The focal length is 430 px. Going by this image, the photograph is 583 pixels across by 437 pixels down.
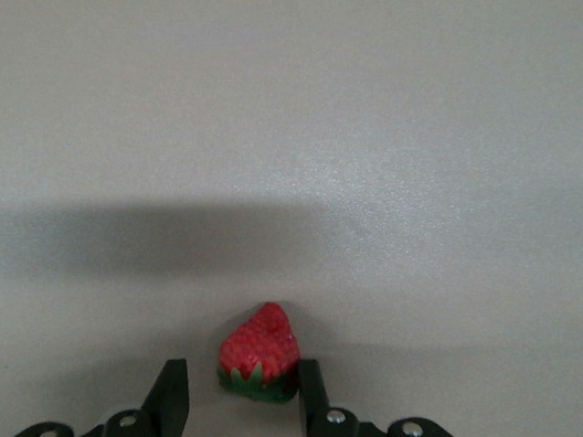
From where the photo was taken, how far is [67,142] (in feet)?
0.531

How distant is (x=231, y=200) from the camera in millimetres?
165

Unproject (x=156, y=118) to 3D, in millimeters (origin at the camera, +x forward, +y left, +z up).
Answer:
(164, 52, 39)

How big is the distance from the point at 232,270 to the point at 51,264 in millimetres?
71

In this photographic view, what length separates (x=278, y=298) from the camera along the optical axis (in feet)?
0.544

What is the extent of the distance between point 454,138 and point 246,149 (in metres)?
0.081

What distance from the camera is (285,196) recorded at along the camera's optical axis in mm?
166

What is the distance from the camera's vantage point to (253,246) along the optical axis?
165 mm

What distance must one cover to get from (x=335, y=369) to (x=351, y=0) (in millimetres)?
144

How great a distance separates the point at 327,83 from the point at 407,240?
68 millimetres

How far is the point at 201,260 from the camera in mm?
164

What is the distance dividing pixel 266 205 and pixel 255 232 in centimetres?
1.1

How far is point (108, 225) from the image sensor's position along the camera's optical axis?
0.163m

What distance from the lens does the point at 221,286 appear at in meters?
0.165

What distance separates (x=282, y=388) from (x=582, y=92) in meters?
0.162

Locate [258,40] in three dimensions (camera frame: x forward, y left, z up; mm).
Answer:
(166, 13, 69)

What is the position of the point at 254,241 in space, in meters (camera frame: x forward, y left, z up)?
(0.165, 0.014, -0.009)

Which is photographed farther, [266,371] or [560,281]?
[560,281]

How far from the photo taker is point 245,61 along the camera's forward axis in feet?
0.543

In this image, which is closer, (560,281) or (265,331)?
(265,331)
